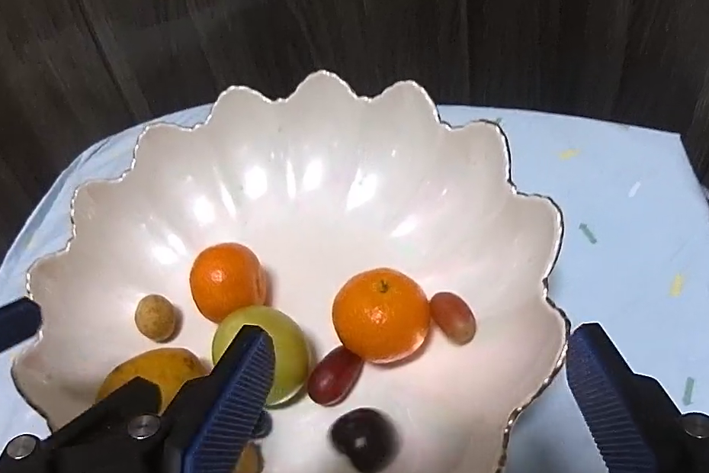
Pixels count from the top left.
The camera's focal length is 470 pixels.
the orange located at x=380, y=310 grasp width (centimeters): 4.5
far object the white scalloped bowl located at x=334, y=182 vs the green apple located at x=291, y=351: white scalloped bowl
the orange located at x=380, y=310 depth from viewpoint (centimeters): 20.6
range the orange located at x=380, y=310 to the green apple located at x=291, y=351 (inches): 1.8
